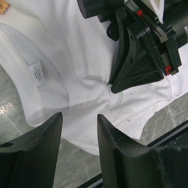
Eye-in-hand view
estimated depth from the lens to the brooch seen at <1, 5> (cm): 18.3
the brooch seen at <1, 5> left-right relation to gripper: left
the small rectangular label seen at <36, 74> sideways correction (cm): 6.5 left
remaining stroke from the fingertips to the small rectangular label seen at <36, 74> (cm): 8.8
